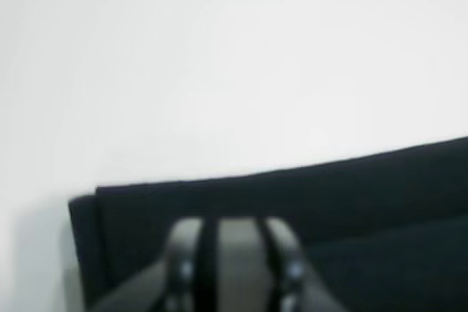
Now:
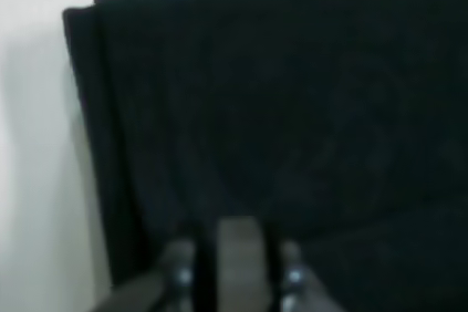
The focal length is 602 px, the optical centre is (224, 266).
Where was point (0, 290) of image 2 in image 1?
out of view
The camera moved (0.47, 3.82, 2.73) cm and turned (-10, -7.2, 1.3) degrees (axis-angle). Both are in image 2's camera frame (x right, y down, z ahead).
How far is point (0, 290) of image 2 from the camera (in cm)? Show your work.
Same point in image 1: out of view, so can't triangulate
Estimated depth ≈ 18.6 cm
